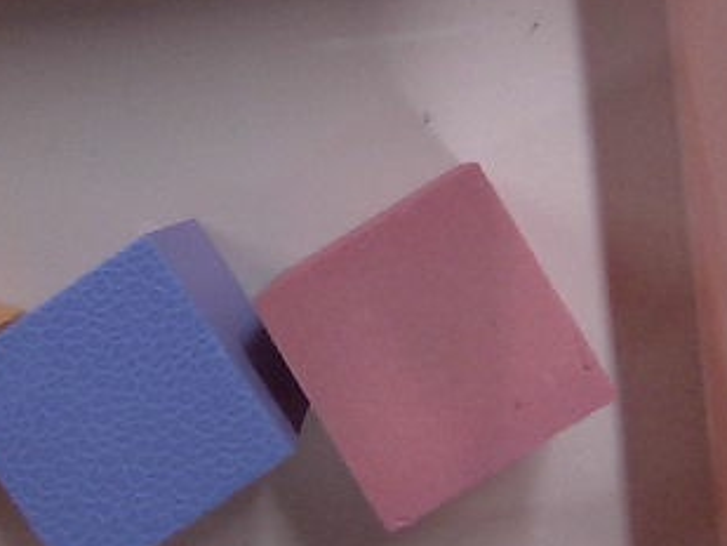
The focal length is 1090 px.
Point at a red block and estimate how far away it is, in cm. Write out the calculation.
Pixel: (438, 349)
Endpoints: (359, 227), (505, 467)
Size in pixels = √((505 - 359)² + (467 - 227)²) = 281 px
Real size ≈ 6.5 cm
Depth = focal length · real size / size in pixels = 1090 · 6.5 / 281 = 25.2 cm
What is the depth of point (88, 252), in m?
0.314
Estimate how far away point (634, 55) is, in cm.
30.6
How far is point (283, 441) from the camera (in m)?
0.253
